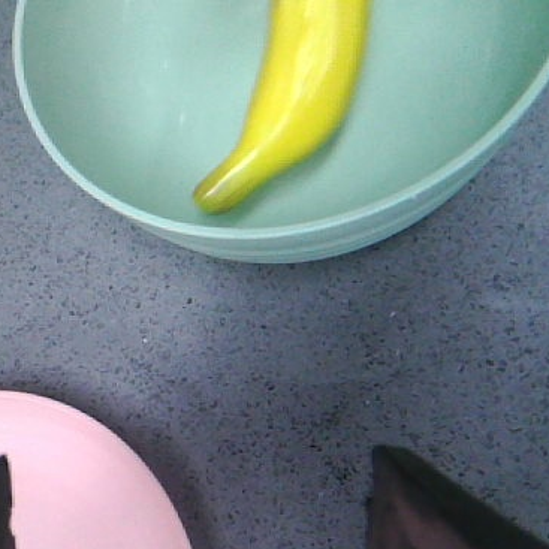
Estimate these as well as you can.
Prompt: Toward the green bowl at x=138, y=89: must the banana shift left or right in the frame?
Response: left

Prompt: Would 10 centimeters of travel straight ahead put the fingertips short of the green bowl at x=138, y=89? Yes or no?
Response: yes

